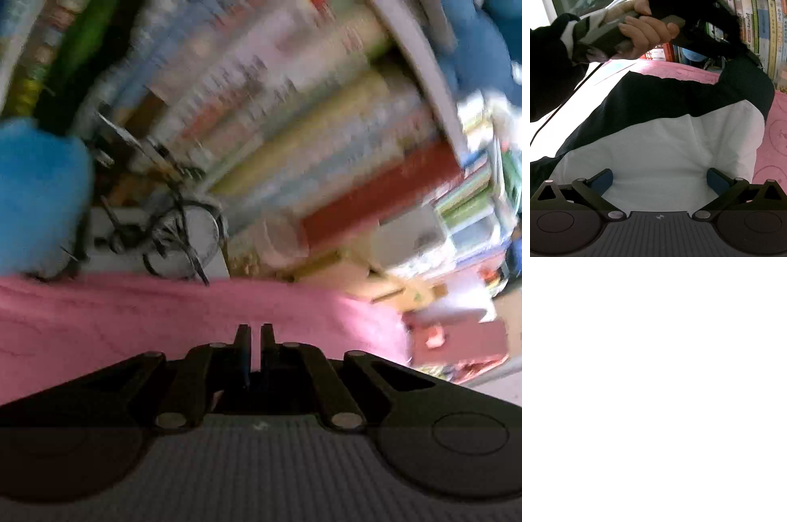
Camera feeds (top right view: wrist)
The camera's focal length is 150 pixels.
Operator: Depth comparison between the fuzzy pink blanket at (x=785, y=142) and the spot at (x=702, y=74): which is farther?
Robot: the spot at (x=702, y=74)
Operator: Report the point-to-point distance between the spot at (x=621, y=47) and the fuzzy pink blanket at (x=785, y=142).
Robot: 24.7 centimeters
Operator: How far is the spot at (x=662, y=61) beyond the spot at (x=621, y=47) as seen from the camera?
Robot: 26.9 centimeters
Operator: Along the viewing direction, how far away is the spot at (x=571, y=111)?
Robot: 35.8 centimeters
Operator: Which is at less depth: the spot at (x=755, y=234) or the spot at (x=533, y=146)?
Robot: the spot at (x=755, y=234)
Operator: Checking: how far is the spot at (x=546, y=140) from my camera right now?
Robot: 29.8 centimeters
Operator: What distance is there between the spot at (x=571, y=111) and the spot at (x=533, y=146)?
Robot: 15.4 centimeters
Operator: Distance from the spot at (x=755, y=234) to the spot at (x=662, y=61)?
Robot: 44.8 centimeters
